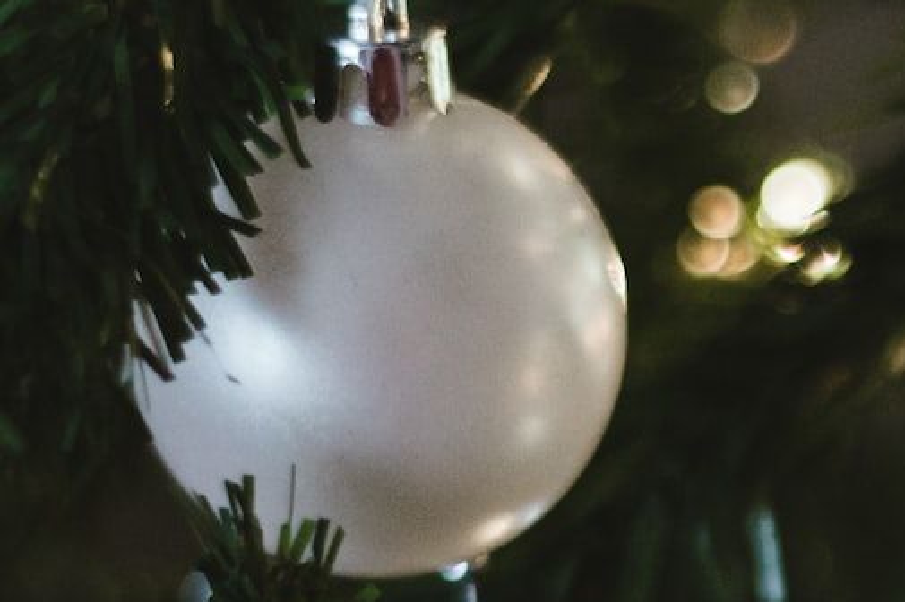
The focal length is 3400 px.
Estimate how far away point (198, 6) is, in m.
0.43
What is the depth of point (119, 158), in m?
0.44
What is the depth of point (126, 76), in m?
0.42
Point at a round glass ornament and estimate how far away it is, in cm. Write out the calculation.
Pixel: (404, 318)
Edges: (350, 570), (441, 38)
Size in the image = √((441 - 350)² + (570 - 38)²) = 540 px
True size ≈ 7.0 cm
Distance from the camera = focal length × true size / size in the image = 3400 × 7.0 / 540 = 44.1 cm
